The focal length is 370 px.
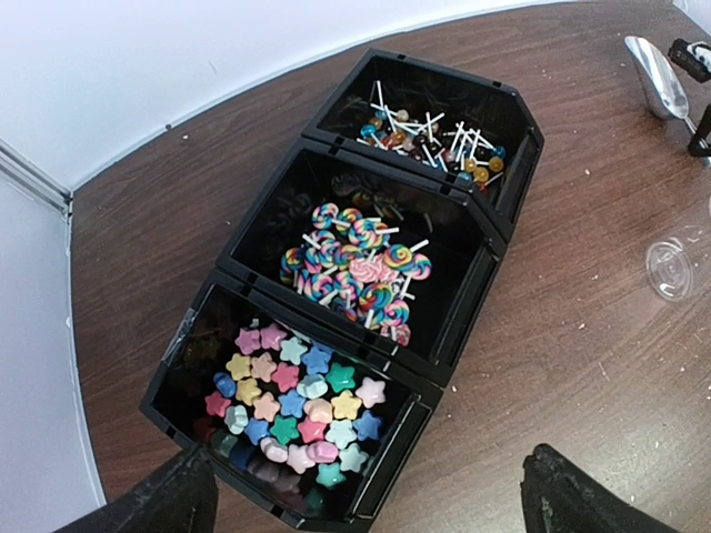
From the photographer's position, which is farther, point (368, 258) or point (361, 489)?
point (368, 258)

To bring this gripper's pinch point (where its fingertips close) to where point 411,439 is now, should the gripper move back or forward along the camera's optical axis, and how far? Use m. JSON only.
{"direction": "forward", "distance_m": 0.146}

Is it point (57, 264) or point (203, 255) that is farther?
point (57, 264)

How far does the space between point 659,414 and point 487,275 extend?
205 millimetres

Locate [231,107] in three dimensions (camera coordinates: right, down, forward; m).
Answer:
(-0.166, -0.213, 0.414)

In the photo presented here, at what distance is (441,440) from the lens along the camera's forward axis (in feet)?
0.871

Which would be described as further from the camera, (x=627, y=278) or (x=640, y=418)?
(x=627, y=278)

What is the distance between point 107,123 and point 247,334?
370 millimetres

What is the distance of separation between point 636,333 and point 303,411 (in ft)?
0.951

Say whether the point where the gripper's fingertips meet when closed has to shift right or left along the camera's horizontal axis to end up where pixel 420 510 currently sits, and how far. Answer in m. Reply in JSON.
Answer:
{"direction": "right", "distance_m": 0.041}

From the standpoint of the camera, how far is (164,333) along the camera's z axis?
326 millimetres

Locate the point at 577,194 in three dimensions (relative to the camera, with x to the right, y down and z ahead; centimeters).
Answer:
(20.4, -8.0, 31.6)

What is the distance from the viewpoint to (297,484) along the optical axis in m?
0.247

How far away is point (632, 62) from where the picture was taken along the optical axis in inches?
14.51

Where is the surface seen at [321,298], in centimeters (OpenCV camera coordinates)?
(-3.4, 1.6, 28.8)

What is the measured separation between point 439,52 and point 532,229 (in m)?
0.259

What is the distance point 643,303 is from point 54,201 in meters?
0.746

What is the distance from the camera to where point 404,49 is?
40.9 centimetres

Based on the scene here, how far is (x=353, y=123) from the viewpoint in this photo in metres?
0.332

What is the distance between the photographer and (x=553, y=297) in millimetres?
289

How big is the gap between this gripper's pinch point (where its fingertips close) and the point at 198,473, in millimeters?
47

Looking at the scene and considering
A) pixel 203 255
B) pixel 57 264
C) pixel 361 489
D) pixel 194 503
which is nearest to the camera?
pixel 194 503

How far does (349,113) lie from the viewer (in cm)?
31.7

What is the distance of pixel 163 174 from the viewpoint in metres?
0.393

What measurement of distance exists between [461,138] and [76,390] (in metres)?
0.538

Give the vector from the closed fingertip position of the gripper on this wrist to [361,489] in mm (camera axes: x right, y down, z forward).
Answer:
(-4, 87, 129)

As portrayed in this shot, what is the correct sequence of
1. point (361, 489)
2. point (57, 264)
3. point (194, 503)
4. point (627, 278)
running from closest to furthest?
point (194, 503), point (361, 489), point (627, 278), point (57, 264)
